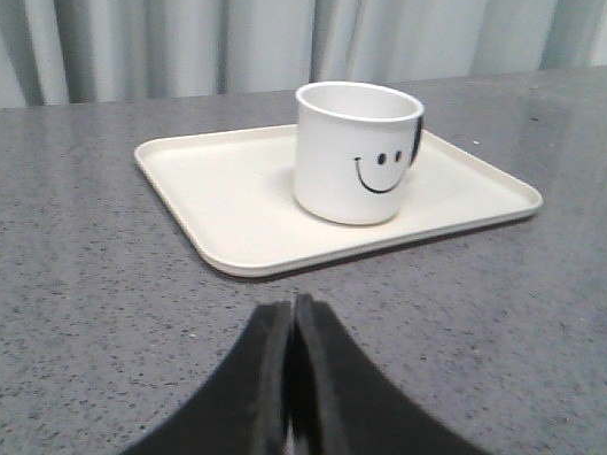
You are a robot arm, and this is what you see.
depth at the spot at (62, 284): 333 mm
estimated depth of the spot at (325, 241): 399 mm
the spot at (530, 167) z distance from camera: 568 mm
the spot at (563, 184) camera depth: 539 mm
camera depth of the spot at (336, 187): 403 mm
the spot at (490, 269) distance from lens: 395 mm
